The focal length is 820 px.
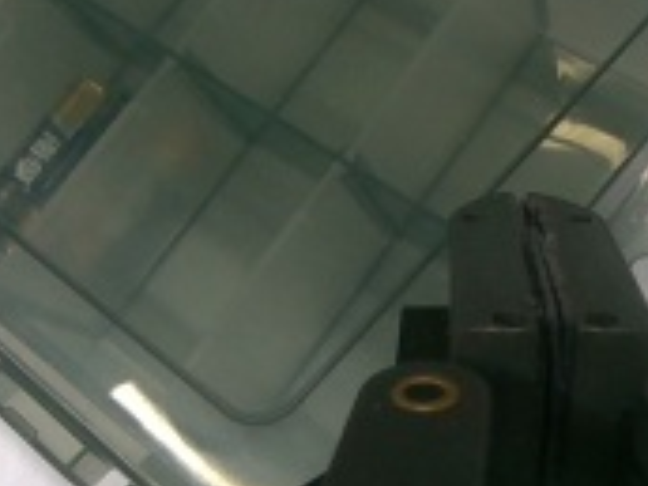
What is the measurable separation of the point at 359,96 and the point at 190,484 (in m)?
0.10

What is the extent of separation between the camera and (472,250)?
0.10 meters

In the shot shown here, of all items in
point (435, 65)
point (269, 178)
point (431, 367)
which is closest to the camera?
point (431, 367)

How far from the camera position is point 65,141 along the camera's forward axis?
221 mm

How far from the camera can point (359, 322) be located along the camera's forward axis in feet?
0.63

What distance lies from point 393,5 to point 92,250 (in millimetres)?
97

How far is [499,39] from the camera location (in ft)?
0.60

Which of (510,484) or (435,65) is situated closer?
(510,484)

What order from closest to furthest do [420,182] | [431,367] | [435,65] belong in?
1. [431,367]
2. [435,65]
3. [420,182]

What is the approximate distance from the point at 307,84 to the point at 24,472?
0.386 feet

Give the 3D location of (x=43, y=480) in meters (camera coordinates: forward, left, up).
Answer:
(0.207, 0.065, -0.057)

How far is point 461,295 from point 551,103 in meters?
0.12

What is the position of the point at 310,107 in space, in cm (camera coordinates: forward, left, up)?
(21.4, 0.2, 3.5)

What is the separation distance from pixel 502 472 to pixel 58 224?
127mm

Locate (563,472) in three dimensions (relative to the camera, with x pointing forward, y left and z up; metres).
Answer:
(0.080, -0.024, -0.023)

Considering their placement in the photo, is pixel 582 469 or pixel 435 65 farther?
pixel 435 65

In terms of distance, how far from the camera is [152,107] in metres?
0.18

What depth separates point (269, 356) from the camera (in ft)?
0.58

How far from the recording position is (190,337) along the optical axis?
205mm

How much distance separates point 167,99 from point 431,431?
0.14m

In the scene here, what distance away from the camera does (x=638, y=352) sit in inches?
3.01

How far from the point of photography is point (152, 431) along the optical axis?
0.540ft
